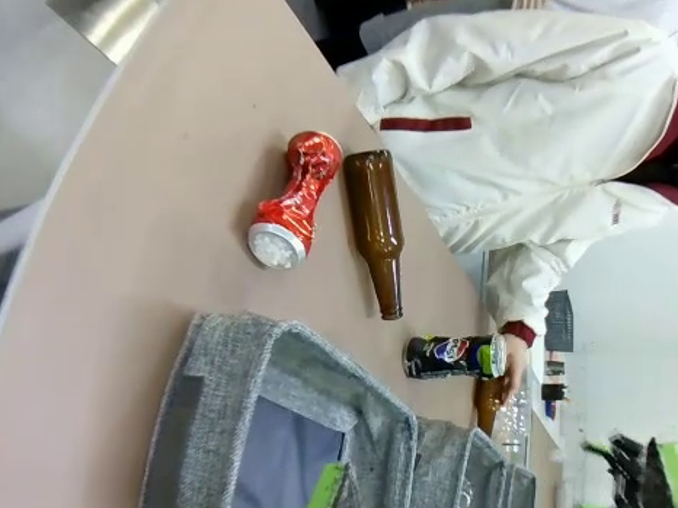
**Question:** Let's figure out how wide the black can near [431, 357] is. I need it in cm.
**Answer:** Something like 4.8 centimetres.

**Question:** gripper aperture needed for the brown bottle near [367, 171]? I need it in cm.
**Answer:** I'd put it at 5.4 centimetres.

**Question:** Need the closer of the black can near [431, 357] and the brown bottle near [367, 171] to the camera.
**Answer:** The brown bottle is closer to the camera.

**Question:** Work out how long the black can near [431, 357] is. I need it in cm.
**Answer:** Probably 13.6 centimetres.

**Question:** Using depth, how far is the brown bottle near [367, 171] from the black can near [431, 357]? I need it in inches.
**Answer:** About 10.4 inches, straight-line.

